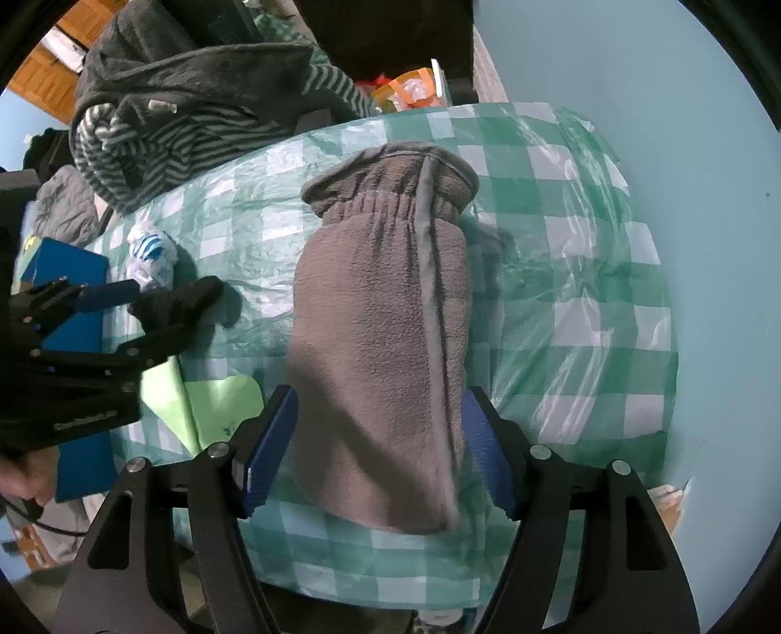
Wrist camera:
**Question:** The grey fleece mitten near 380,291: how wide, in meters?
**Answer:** About 0.082 meters.

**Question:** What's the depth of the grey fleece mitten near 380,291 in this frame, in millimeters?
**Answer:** About 128 millimeters.

